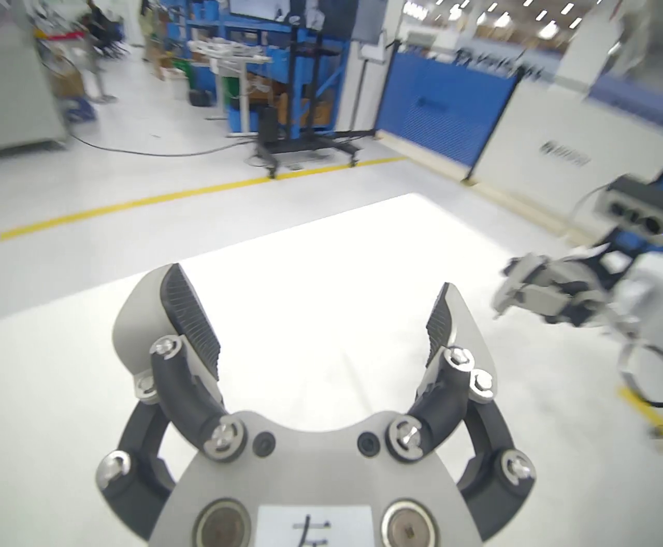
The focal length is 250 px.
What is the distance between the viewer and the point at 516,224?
89.62 inches

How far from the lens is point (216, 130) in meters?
2.82

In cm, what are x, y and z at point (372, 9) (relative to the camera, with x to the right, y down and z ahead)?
(40.3, -215.5, 187.1)

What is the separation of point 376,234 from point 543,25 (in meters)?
3.09

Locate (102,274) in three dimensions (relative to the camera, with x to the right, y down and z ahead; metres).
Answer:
(-1.095, 0.006, 1.179)

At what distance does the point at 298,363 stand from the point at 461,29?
11.742 ft

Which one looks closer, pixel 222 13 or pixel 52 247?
pixel 52 247

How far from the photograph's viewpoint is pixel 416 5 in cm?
246.0

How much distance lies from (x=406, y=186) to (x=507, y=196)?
1.17 metres

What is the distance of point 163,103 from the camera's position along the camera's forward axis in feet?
10.89

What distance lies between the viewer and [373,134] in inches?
135.23

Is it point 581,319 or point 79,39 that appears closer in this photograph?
point 581,319

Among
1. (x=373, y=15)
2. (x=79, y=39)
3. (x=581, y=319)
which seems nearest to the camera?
(x=581, y=319)

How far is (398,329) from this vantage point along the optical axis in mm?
371

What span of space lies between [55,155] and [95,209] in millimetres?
1082

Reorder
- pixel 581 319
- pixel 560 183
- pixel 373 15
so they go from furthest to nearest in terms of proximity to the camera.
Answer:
1. pixel 560 183
2. pixel 373 15
3. pixel 581 319

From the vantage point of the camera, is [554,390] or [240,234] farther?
[240,234]

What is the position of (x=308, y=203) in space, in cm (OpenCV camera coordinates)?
(-11.0, -54.9, 193.4)

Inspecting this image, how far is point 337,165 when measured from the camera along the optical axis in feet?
8.39

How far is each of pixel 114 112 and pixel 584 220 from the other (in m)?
5.29

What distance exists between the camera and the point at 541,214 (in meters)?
2.40

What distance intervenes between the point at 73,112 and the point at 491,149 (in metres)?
4.56

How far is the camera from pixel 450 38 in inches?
94.40
